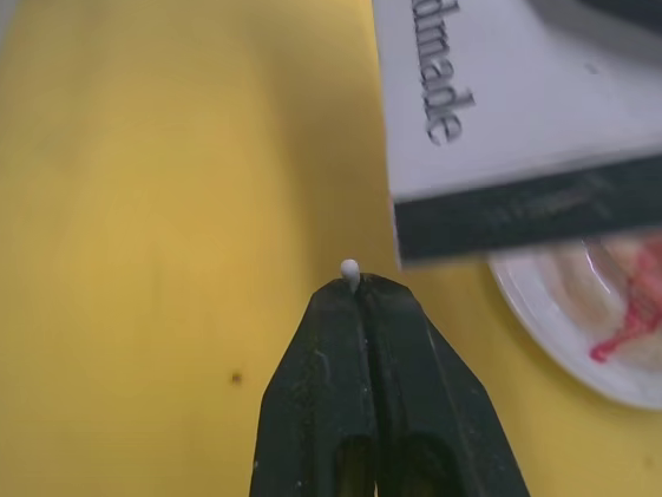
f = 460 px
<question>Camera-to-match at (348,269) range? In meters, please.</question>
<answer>0.100 m</answer>
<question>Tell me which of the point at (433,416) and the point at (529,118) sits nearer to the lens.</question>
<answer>the point at (433,416)</answer>
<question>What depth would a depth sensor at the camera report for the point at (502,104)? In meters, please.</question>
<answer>0.099 m</answer>
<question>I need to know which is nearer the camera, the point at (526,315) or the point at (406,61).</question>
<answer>the point at (406,61)</answer>
